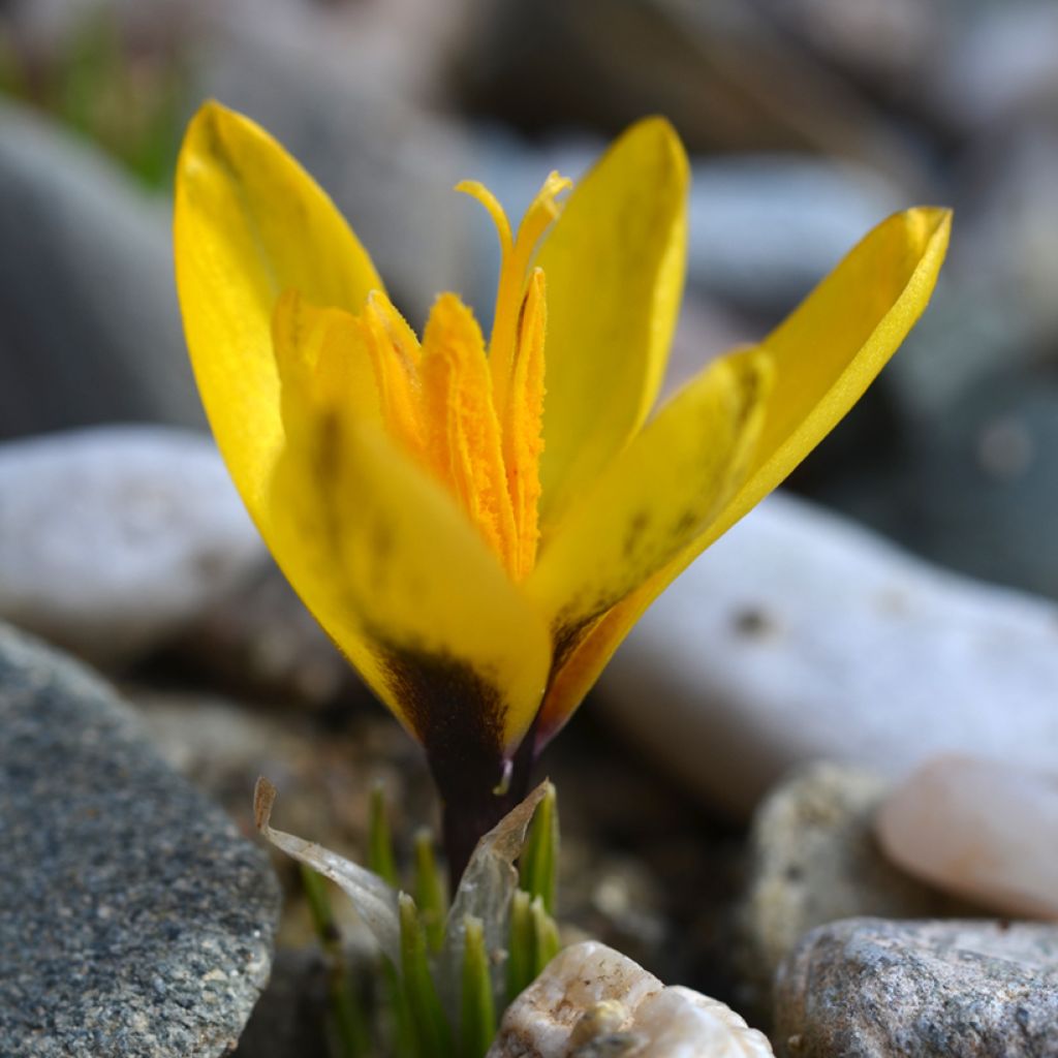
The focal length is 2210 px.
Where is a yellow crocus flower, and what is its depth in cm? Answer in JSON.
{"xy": [502, 431], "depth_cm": 11.5}
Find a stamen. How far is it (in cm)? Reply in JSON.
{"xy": [526, 426], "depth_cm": 11.3}
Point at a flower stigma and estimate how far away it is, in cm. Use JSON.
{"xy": [464, 382], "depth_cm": 10.9}
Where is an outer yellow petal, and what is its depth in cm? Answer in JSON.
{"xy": [797, 402], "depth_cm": 11.6}
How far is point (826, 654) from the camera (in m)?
0.174
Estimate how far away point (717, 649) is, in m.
0.173
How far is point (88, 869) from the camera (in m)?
0.125
